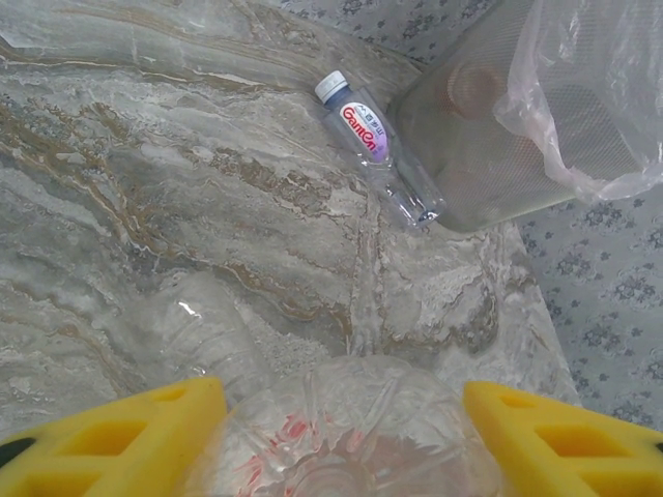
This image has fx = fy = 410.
point (502, 321) observed depth	20.4 inches
distance between point (502, 321) and point (304, 284)	11.8 inches
which farther point (599, 408) or point (272, 294)	point (599, 408)
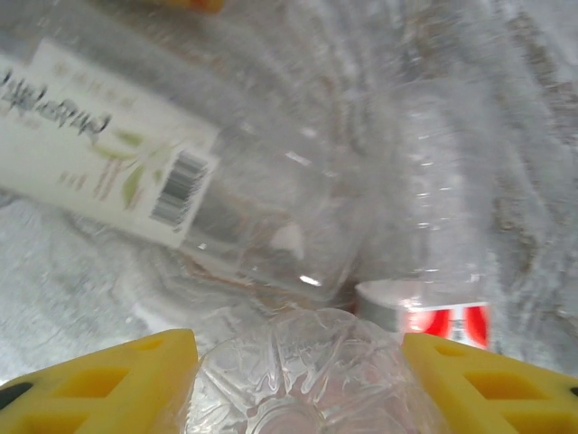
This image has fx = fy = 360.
point (302, 99) observed depth	7.7 inches
distance between point (435, 254) and point (302, 99)	5.3 inches
which farther point (435, 254) or point (322, 141)	point (435, 254)
